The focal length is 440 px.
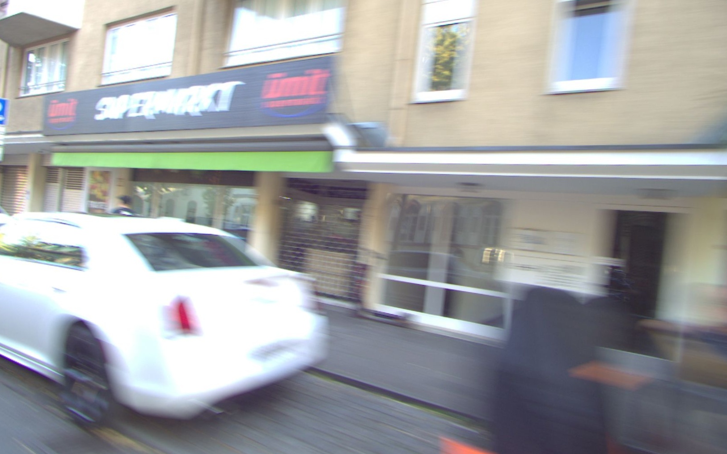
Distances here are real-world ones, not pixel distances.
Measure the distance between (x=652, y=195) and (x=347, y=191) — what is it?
6192 mm

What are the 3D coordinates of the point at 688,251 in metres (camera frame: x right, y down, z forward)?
(4.14, 0.31, 5.85)

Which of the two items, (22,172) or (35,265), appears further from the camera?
(22,172)

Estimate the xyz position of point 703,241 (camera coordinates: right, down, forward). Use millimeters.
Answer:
(4190, 180, 5672)

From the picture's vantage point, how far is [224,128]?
801 cm

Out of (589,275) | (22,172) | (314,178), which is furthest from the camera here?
(22,172)

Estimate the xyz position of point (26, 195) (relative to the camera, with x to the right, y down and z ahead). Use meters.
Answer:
(-11.00, -1.00, 13.92)

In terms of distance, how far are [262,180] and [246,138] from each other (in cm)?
129

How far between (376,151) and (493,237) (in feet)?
10.7

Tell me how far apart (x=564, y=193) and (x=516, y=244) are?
96 cm

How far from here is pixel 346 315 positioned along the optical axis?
782 centimetres

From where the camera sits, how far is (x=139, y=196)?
11750 millimetres

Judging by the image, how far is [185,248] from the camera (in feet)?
11.7

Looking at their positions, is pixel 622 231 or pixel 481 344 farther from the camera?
pixel 622 231

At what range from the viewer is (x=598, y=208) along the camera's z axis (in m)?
6.36

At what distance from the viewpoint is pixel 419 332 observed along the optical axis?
283 inches

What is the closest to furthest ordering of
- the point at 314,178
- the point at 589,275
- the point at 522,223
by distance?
the point at 589,275
the point at 522,223
the point at 314,178

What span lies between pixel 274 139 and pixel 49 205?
10.7 metres

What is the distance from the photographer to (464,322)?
7106 mm

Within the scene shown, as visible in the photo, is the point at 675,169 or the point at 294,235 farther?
the point at 294,235

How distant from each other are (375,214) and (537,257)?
2.70m

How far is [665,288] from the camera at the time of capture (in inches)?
323

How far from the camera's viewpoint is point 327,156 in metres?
7.24
